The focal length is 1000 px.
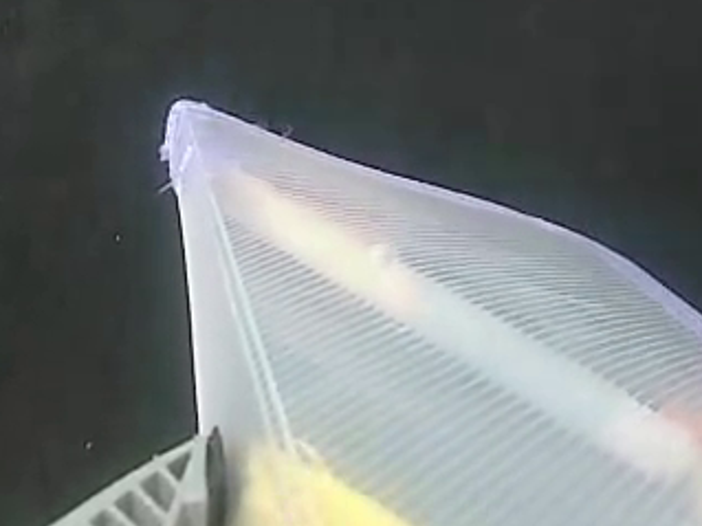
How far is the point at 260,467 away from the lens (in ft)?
0.412

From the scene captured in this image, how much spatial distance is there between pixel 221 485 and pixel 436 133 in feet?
0.674

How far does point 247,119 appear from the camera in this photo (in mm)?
309

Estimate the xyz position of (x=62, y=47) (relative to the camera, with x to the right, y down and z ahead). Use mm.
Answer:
(-87, -65, 302)

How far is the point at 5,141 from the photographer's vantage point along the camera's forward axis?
296mm

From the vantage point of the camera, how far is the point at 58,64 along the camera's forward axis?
0.301 meters

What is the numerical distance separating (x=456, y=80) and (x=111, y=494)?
23.2 centimetres

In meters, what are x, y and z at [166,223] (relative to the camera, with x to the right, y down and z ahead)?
(-0.056, -0.012, 0.301)

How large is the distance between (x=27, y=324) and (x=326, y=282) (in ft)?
0.350

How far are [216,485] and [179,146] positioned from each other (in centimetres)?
17.7

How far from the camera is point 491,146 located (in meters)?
0.321

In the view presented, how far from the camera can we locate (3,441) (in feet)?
0.935

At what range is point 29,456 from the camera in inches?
11.25

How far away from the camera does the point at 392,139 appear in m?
0.316
